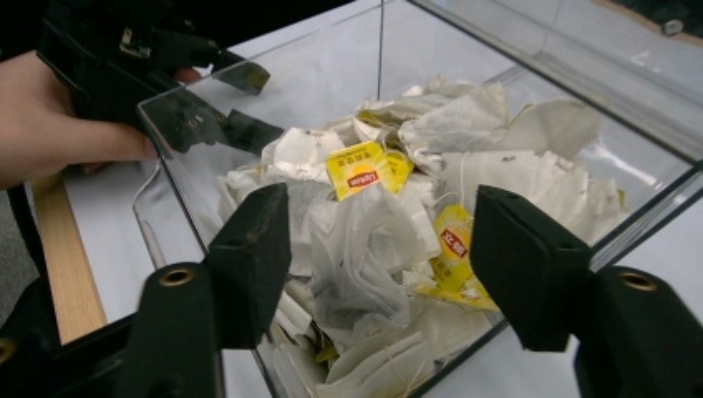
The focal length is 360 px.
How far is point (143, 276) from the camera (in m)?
0.208
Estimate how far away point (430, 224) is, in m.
0.142
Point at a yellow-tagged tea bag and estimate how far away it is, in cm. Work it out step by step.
Position in the image: (357, 165)
Edges: (333, 182), (387, 164)
Size in pixels = √((387 − 333)² + (182 − 164)²) = 57 px
Actual size ≈ 2.7 cm
Depth = focal length × actual size / size in pixels = 360 × 2.7 / 57 = 17.1 cm
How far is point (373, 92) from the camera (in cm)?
22.3
